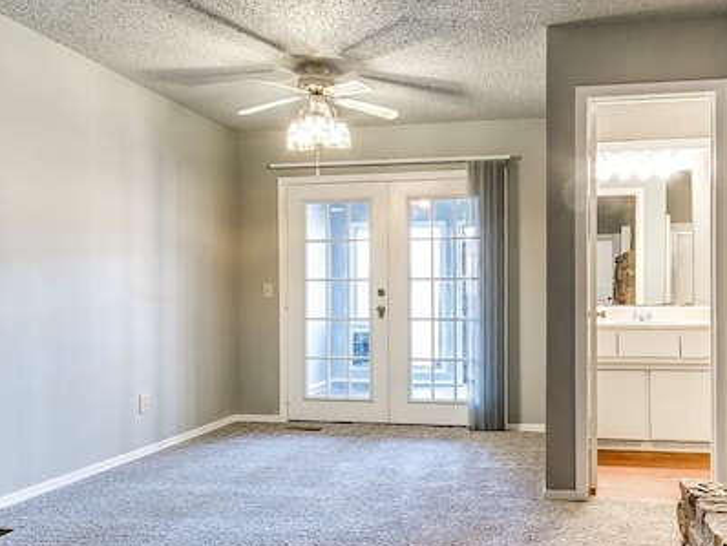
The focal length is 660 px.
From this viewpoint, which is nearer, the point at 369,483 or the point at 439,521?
the point at 439,521

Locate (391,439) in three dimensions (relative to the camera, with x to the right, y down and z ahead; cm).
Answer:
(21, 120, 473)

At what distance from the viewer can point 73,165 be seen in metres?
3.89

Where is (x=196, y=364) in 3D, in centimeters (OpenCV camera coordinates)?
(-123, 68, 504)

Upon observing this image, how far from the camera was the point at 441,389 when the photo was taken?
205 inches

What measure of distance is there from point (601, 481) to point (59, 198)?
3.35 meters

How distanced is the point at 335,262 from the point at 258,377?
1.16m

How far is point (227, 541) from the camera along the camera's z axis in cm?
277

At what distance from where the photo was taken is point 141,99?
448 centimetres

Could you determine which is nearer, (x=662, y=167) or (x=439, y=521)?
(x=439, y=521)

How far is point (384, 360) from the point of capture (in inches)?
209

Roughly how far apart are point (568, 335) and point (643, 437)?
4.74 ft

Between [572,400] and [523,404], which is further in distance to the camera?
[523,404]

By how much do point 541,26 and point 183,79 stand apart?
7.41ft

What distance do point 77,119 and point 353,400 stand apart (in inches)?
112

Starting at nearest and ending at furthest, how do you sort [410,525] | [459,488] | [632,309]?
1. [410,525]
2. [459,488]
3. [632,309]

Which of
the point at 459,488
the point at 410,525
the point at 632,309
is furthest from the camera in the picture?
the point at 632,309

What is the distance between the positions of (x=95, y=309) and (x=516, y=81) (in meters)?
2.92

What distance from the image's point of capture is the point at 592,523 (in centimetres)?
286

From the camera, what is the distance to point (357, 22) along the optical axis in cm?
337

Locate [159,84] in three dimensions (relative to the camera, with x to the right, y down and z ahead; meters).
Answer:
(-1.30, -1.21, 4.46)

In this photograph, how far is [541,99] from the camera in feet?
15.0

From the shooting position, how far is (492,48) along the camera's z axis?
3.66 m
